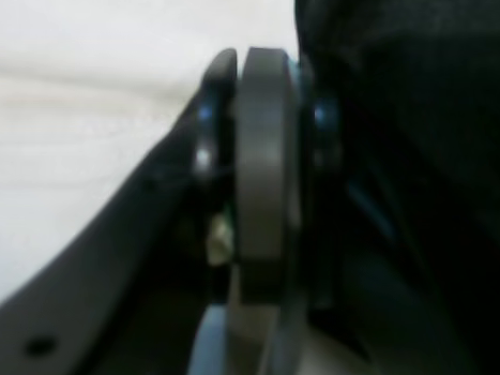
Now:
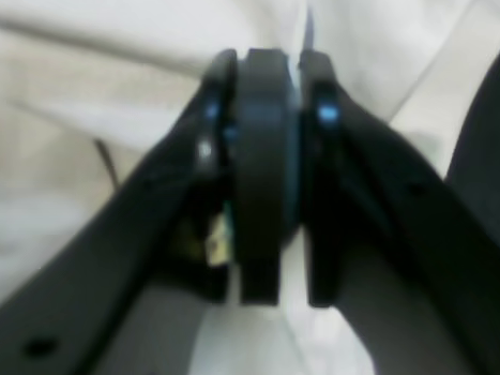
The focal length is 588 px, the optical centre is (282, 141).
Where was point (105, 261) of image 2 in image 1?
on the gripper
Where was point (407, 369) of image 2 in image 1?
on the gripper
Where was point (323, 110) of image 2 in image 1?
on the gripper
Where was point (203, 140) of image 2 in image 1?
on the gripper
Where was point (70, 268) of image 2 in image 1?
on the gripper
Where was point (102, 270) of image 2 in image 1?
on the gripper
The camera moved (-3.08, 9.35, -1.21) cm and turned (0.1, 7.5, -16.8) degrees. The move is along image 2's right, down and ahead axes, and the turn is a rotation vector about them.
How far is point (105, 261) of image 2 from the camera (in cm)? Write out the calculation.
Match in image 1: it moves with the camera, so can't triangulate
Depth by eye ≈ 7.0 cm
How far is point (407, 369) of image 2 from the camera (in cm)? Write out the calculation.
Match in image 1: it moves with the camera, so can't triangulate
Depth by eye ≈ 7.3 cm
